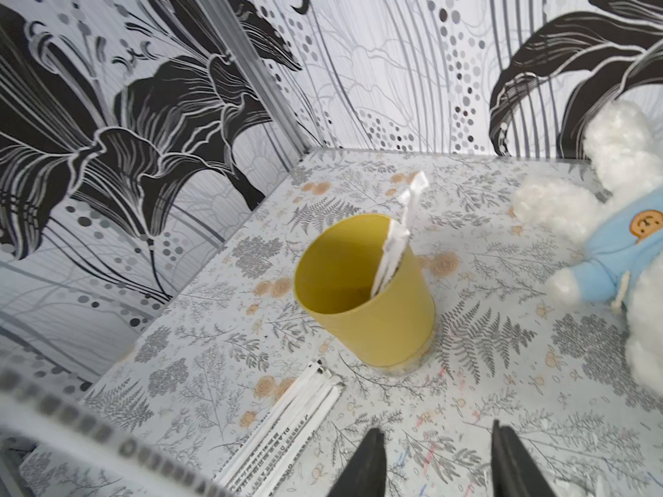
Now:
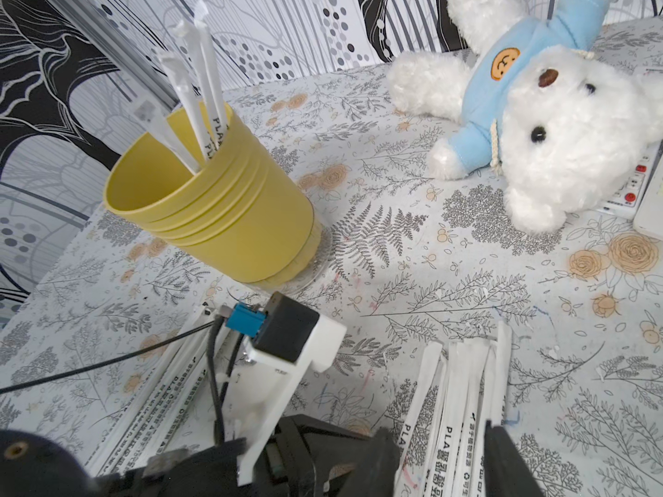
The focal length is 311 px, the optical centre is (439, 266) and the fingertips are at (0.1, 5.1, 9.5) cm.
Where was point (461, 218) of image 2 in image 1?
[571, 346]
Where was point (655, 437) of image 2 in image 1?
out of view
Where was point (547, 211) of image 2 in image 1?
out of view
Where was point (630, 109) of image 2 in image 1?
out of view
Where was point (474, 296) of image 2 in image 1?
[583, 439]
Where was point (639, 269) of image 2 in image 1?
out of view
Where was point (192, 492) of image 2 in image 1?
out of view
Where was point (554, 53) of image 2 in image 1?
out of view
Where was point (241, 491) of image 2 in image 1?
out of view
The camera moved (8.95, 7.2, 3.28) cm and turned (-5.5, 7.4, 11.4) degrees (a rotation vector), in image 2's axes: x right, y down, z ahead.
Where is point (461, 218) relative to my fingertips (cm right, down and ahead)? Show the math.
In image 1: (571, 346)
Lens distortion: small
Corrected for the turn = (571, 346) rotated by (5.5, -7.4, -11.4) degrees = (534, 290)
Shift in x = 534 - 461 = 73 px
Pixels from centre = 534 - 439 = 95 px
Depth = (focal length × move right - pixels from centre × move ahead) / shift = (311 × 8.95 - 95 × 3.28) / 73 = (2783.45 - 311.6) / 73 = 2471.85 / 73 = 33.9 cm
Right of the camera ≈ 2.4 cm
Down from the camera ≈ -4.9 cm
Offset = (right, down, depth) - fingertips = (2.4, -4.9, 33.9) - (0.1, 5.1, 9.5) = (2.3, -10.0, 24.4) cm
Is that point where the fingertips would close? no
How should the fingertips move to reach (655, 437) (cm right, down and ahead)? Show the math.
In image 1: out of view, so can't triangulate
Estimated depth ≈ 21.5 cm
Right of the camera ≈ 15.0 cm
Down from the camera ≈ 11.0 cm
Offset = (right, down, depth) - fingertips = (15.0, 11.0, 21.5) - (0.1, 5.1, 9.5) = (14.9, 5.9, 12.0) cm
Is that point where the fingertips would close? no
